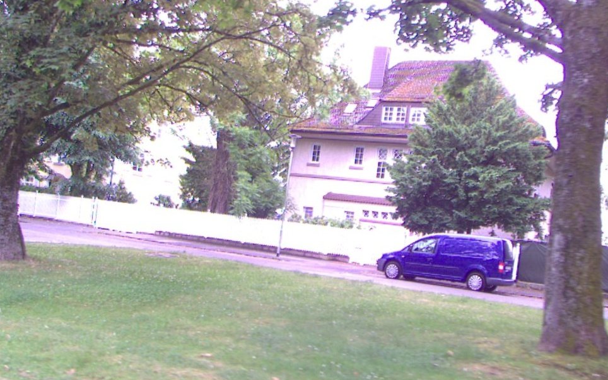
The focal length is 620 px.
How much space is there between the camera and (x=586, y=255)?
698 cm

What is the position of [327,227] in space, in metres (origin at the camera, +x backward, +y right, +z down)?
(-31.56, 1.20, 1.83)

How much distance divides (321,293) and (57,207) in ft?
101

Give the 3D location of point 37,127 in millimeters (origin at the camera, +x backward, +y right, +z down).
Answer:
(-12106, -4909, -1076)

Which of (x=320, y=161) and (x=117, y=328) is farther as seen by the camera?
(x=320, y=161)

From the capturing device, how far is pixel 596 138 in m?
7.13

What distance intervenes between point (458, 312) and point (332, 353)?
5.08m

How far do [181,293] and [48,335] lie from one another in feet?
13.6

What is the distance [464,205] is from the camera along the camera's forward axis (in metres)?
25.7

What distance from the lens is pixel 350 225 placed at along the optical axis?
101 ft

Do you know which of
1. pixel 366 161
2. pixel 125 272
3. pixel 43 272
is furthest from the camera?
pixel 366 161

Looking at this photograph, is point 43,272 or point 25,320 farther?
point 43,272

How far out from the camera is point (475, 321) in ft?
33.0

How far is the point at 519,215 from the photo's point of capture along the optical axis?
81.3 ft

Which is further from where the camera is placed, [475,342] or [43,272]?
[43,272]

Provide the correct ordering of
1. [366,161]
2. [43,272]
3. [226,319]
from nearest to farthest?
[226,319], [43,272], [366,161]

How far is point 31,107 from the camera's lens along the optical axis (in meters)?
13.5

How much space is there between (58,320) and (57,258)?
23.6 feet

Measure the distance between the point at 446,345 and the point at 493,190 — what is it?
56.7 feet

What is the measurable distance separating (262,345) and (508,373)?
2.84m

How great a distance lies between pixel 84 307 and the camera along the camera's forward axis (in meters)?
9.48

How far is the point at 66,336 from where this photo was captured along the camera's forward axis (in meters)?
7.25

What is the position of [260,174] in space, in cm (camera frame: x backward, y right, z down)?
(-4017, -266, -87)
